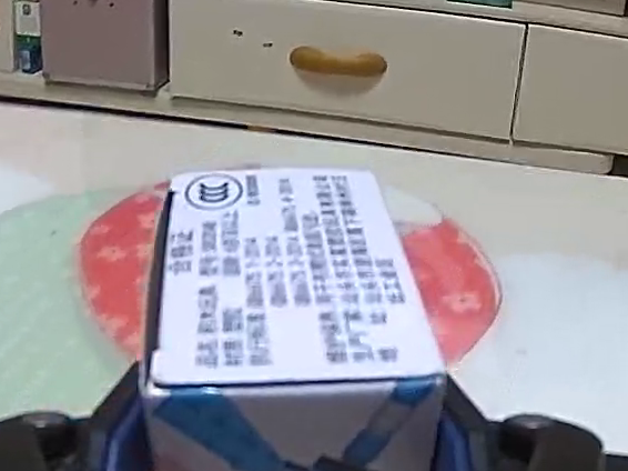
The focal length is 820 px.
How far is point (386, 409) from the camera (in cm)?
10.0
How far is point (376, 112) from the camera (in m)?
1.13
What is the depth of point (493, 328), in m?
0.22
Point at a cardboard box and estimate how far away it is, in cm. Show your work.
Location: (293, 370)
Opposite edges: (143, 389), (442, 389)
Size in the image = 442 - 143 = 299 px
True size ≈ 3.7 cm
Distance from the camera = focal length * true size / size in the image = 820 * 3.7 / 299 = 10.1 cm
